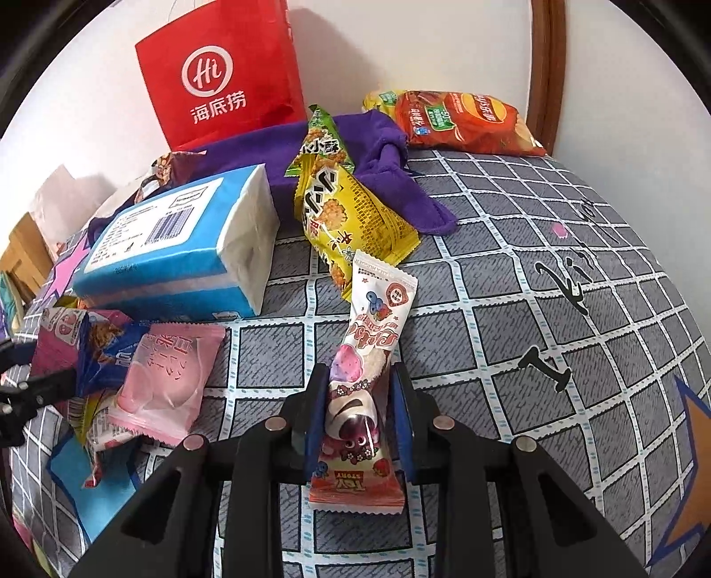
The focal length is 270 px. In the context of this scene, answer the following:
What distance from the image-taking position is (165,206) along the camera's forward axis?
139 millimetres

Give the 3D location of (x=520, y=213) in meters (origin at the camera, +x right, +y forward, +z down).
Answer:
(0.133, 0.194, -0.075)

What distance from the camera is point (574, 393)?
101 mm

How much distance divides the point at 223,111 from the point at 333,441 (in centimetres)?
43.2

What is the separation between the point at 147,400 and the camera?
0.09 m

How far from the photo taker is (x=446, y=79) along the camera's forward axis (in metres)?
0.36

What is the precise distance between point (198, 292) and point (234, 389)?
5.5 cm

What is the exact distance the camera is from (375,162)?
0.23 meters

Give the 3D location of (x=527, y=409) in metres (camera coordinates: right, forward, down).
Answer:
(0.076, 0.102, 0.049)

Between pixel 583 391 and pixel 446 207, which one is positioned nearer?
pixel 583 391

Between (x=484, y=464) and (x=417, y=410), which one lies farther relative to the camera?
(x=417, y=410)

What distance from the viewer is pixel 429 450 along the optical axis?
0.07 meters

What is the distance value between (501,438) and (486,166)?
0.900 ft

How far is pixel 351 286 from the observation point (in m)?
0.14

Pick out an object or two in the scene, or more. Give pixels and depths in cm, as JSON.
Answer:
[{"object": "yellow snack bag", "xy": [350, 213], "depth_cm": 14.4}, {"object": "orange chips bag", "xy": [457, 122], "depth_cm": 26.0}, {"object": "pink mochi packet", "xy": [164, 378], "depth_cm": 10.5}]

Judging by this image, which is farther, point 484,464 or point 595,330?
point 595,330

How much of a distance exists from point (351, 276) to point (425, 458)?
98 mm

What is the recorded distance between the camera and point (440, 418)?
79 millimetres
